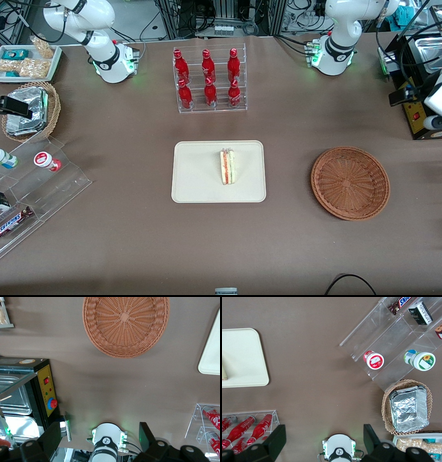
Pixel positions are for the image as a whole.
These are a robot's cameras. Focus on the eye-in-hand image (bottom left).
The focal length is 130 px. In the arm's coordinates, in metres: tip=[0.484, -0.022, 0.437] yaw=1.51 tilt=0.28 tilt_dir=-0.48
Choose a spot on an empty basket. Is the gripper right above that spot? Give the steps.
Empty basket: at (125, 324)
Spot straight below the gripper: (119, 352)
Offset right in the picture ≈ 0.022 m
Offset up in the picture ≈ 0.103 m
Picture right, in the arm's axes = (cos(yaw), sin(yaw)) = (cos(1.51), sin(1.51)) = (0.061, 0.998)
Picture up, in the arm's axes = (-sin(yaw), cos(yaw)) = (-0.998, 0.061)
Move = offset right × picture right + offset up × picture up = 0.022 × (0.061, 0.998) + 0.103 × (-0.998, 0.061) = (-0.101, 0.028) m
Target = tip + move = (0.484, -0.022) + (-0.101, 0.028) = (0.383, 0.006) m
Distance to move = √((-0.101)² + 0.028²) = 0.105 m
Lined up (within 0.02 m)? 0.105 ≥ 0.02, so no
